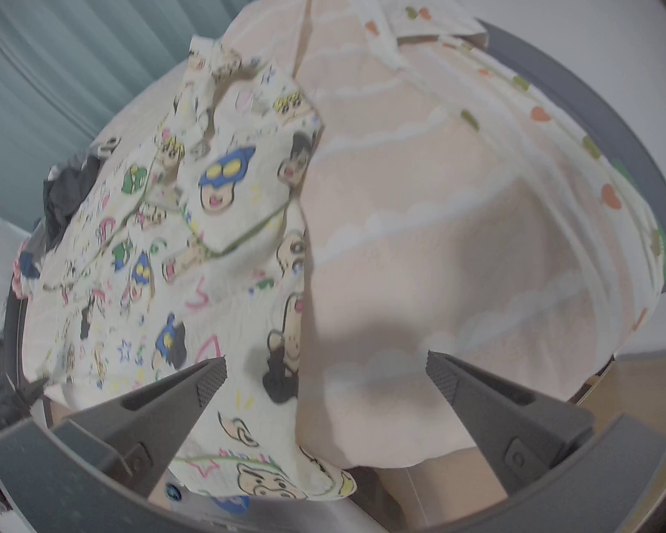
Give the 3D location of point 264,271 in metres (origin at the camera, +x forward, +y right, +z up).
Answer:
(0.135, -0.044, -0.003)

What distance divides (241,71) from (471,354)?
0.335 metres

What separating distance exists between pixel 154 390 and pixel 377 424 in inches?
4.36

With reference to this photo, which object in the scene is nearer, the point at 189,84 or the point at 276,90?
the point at 276,90

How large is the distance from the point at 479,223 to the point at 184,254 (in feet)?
0.649

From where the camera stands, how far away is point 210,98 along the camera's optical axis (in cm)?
17.9

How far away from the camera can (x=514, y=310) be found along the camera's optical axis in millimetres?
103

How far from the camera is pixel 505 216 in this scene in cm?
11.4

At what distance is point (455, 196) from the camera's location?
0.125 m

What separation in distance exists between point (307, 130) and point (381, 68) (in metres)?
0.136

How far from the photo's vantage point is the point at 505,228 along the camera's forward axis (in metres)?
0.113

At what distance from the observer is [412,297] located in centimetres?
11.8

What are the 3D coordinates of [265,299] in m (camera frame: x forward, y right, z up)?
(0.128, -0.042, -0.021)

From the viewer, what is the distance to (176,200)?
6.60 inches

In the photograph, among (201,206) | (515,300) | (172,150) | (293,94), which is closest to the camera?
(515,300)

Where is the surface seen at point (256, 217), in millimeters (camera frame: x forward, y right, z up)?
(136, -52, 33)

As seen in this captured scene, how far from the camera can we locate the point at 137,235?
18.4 cm

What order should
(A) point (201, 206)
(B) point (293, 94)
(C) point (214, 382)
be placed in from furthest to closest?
(B) point (293, 94) → (A) point (201, 206) → (C) point (214, 382)

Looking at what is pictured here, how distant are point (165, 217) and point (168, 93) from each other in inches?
25.22

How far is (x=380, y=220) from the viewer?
0.432 feet

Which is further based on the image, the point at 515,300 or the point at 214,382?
the point at 515,300

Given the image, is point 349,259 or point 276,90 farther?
point 276,90

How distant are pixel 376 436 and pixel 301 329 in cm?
7.8
